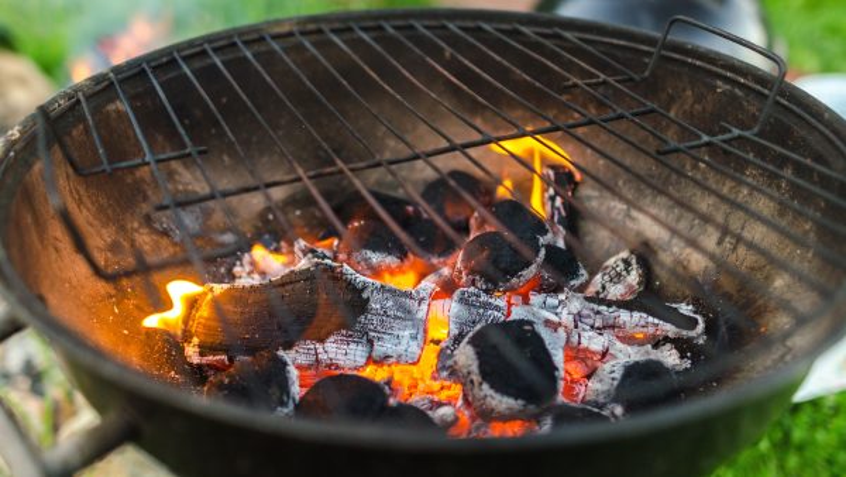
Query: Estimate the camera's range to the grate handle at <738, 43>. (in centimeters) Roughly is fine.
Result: roughly 73 cm
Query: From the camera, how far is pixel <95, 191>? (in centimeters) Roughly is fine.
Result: roughly 78 cm
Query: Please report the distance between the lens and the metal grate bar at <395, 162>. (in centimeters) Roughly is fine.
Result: roughly 75 cm
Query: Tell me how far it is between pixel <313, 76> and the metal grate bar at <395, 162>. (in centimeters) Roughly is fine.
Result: roughly 17 cm
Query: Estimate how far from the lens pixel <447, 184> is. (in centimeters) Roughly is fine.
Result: roughly 88 cm
